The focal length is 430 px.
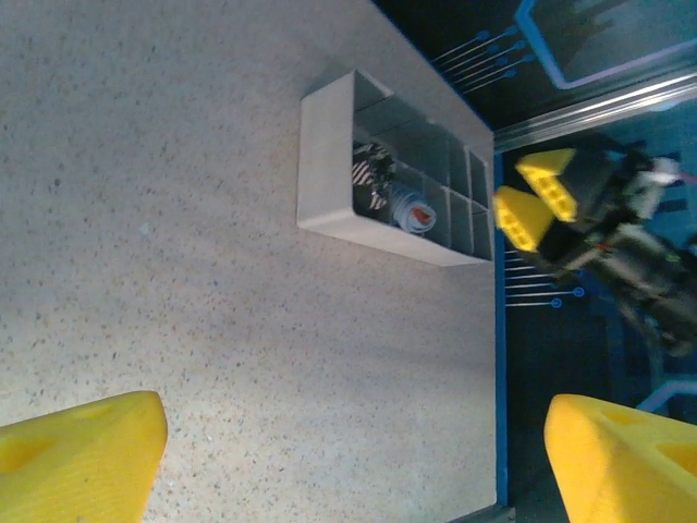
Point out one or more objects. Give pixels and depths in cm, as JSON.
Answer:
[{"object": "black sock", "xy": [373, 180], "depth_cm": 40.1}, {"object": "tray", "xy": [327, 163], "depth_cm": 42.1}, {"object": "blue-grey sock", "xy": [414, 208], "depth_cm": 44.1}]

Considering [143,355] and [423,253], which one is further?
[423,253]

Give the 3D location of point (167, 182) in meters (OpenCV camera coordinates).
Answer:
(-0.148, -0.064, 0.344)

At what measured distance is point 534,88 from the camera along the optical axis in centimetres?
78.1

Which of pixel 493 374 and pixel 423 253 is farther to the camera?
pixel 493 374

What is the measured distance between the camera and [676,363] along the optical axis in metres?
0.65

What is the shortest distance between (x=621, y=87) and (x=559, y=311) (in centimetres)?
41.8

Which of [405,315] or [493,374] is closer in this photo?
[405,315]

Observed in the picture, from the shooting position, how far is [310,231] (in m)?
0.46

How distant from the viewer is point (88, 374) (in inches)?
11.25

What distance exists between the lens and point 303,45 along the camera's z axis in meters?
0.48

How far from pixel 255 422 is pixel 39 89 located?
304 mm

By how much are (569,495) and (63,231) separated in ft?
1.04

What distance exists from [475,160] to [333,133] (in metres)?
0.28

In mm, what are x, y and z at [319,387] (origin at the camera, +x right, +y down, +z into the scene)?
(-30, 132, 442)

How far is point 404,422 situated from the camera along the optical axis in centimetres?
54.3

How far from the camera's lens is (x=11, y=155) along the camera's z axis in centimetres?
26.8

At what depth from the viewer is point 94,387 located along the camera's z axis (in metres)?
0.29
